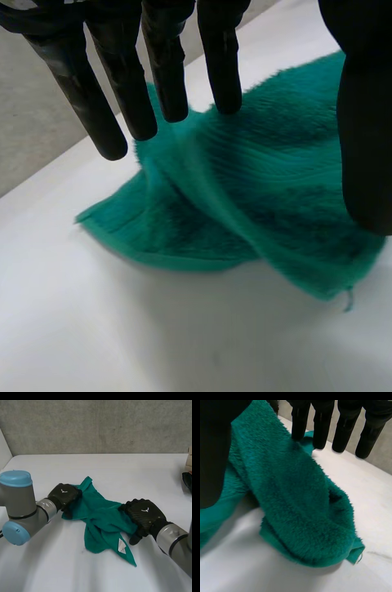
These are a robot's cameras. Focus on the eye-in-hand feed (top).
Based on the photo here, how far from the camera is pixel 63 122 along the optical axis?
0.568 metres

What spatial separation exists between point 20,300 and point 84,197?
12.5 centimetres

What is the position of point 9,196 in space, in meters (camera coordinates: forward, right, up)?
(0.511, -0.283, -0.001)

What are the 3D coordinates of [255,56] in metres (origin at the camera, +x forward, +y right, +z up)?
(0.454, 0.085, 0.201)

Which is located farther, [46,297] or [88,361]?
[46,297]

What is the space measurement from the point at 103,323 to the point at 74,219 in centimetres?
14.9

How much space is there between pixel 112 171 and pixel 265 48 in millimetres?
289

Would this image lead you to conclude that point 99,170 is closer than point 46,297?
No

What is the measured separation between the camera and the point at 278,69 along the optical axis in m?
0.353

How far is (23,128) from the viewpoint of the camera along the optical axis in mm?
536

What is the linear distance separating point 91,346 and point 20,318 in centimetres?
7.8

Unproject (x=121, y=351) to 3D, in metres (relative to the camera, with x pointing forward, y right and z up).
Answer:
(0.153, -0.035, -0.073)

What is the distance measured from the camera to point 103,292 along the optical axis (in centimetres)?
19.3

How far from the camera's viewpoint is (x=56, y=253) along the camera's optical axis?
0.861ft

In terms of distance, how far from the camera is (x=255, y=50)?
0.483 meters

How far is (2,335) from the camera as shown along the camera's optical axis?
20.5 cm

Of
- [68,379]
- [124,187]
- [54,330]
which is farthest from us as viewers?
[124,187]

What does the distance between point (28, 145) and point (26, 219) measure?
0.718 feet

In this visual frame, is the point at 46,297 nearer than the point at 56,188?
Yes

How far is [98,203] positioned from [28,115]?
0.327 m

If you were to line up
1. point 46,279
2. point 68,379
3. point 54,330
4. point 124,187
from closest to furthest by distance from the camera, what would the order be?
point 68,379, point 54,330, point 46,279, point 124,187

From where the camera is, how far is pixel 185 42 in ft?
2.207

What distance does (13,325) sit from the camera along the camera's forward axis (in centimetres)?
21.0
